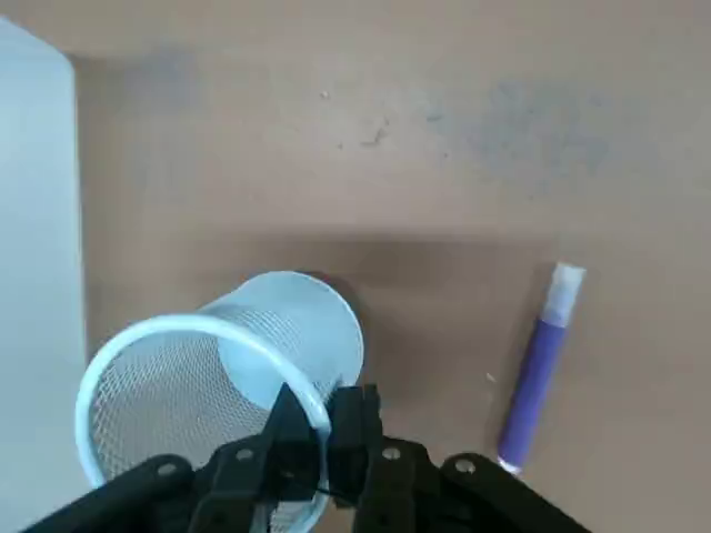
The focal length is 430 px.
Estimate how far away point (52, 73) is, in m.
0.234
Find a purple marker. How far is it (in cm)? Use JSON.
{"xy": [538, 371], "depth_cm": 25.2}
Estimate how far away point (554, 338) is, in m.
0.248
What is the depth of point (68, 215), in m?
0.249
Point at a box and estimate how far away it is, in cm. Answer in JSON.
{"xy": [40, 223], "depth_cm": 25.0}
